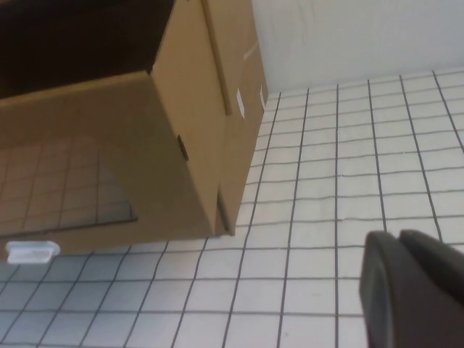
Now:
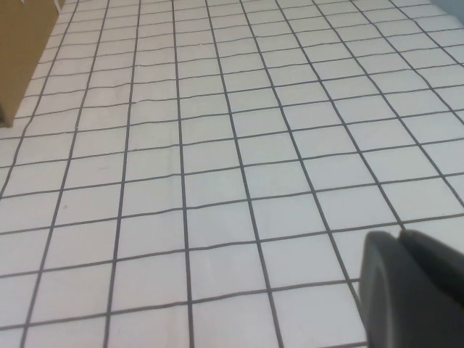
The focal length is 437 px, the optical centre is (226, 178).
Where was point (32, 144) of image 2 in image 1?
[253, 258]
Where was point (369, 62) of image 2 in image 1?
out of view
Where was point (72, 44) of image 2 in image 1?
[278, 147]
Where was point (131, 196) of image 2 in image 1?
[345, 334]
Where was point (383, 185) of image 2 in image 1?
out of view
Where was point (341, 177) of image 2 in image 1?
out of view
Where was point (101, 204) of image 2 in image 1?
[318, 337]
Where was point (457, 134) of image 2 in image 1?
out of view
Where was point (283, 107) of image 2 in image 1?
out of view
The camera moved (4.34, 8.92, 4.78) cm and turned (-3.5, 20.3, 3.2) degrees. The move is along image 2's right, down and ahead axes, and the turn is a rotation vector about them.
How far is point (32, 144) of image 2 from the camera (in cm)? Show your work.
In image 1: (253, 258)
Lens distortion: small
With the camera's turn undone = (253, 258) rotated by (3.5, -20.3, -3.2) degrees = (99, 236)
Shift in y = 236 - 144 = 92 px
Pixels from centre = 236 - 178 = 58 px
Depth = (focal length * move down - pixels from centre * move ahead) / shift = (437 * 8.92 - 58 * 4.78) / 92 = (3898.04 - 277.24) / 92 = 3620.8 / 92 = 39.4 cm
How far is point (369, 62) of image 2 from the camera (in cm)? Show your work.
In image 1: out of view, so can't triangulate
Depth by eye ≈ 45.7 cm
